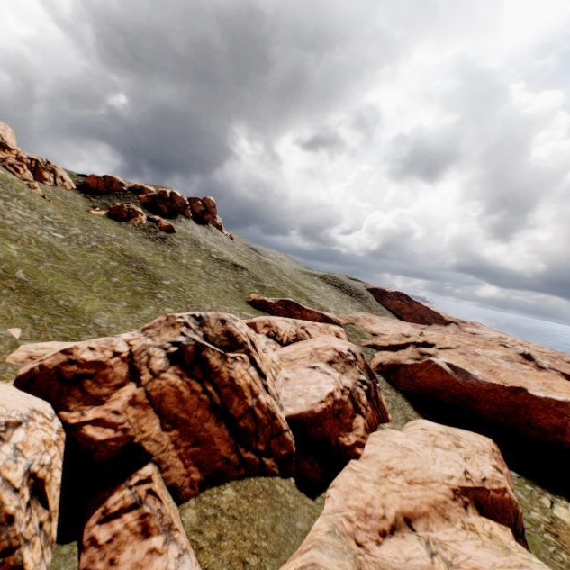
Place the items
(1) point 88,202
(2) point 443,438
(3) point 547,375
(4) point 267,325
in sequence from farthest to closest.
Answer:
1. (1) point 88,202
2. (3) point 547,375
3. (4) point 267,325
4. (2) point 443,438

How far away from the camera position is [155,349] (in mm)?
18470

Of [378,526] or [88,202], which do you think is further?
[88,202]

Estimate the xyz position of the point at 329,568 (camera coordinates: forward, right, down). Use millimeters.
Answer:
(13322, 2043, 13128)

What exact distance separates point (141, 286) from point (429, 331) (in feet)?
201

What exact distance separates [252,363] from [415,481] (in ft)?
48.2

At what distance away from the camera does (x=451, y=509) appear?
20094 millimetres

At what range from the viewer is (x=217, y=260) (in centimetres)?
5730

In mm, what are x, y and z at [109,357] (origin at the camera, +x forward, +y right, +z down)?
(17427, -10602, 4426)

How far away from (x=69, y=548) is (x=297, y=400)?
15.5m

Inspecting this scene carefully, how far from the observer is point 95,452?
1411 centimetres

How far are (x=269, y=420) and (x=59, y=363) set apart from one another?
13330mm

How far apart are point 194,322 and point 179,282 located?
1987 centimetres

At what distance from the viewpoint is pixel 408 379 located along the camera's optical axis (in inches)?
1563

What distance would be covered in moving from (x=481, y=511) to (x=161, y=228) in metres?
58.6

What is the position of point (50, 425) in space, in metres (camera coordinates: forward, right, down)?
(13.57, -11.00, 6.62)

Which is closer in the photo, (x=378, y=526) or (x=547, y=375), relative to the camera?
(x=378, y=526)

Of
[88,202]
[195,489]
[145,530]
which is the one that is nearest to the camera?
[145,530]

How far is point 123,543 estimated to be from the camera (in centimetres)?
1218

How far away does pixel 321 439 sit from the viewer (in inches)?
876

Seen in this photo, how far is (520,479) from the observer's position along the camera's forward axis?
30.1 meters

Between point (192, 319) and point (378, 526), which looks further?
point (192, 319)

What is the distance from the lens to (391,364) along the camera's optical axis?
41.4 meters
